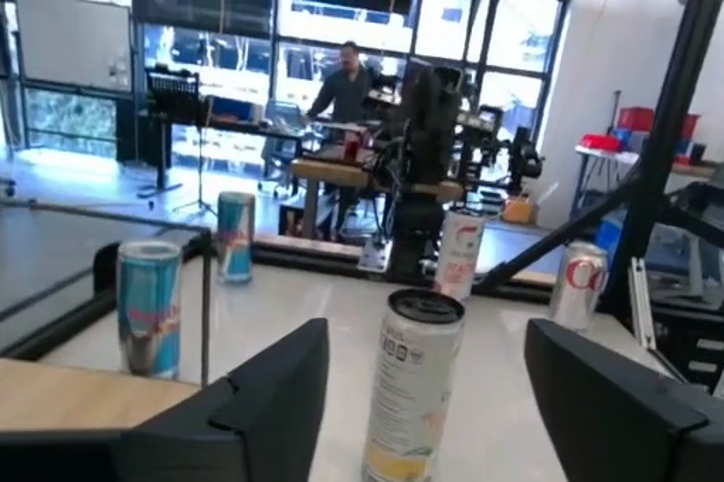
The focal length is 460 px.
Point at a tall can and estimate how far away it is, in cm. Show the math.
Pixel: (411, 397)
Edge pixels: (373, 391), (447, 406)
Apparent size = sqrt((447 - 373)^2 + (406 - 391)^2) = 76 px
Real size ≈ 5.2 cm
Distance = focal length * real size / apparent size = 460 * 5.2 / 76 = 31.5 cm
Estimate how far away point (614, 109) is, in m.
4.66
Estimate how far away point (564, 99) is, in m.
4.67
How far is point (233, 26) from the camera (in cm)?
414.0
